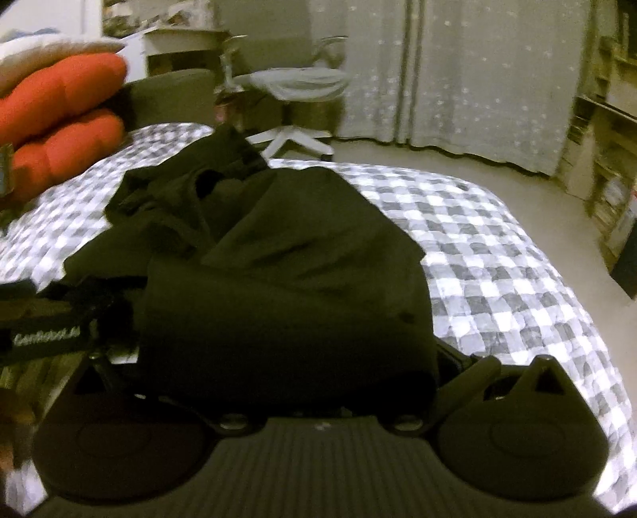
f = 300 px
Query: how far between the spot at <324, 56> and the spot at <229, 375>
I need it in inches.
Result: Just about 72.7 inches.
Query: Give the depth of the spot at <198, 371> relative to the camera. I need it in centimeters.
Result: Around 6.9 centimeters.
